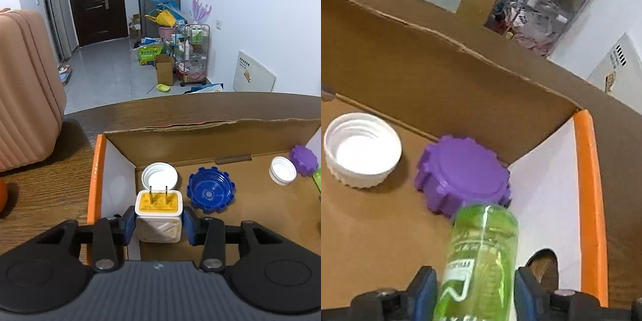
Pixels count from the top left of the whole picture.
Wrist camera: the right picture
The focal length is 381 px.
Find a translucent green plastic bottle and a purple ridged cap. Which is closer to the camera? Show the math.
Translucent green plastic bottle: at (476, 292), depth: about 15.2 cm
Purple ridged cap: at (463, 180), depth: about 20.5 cm
Depths: 15.2 < 20.5
Closer: translucent green plastic bottle
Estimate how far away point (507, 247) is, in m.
0.17
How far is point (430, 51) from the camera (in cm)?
19.2
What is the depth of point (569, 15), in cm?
170.0
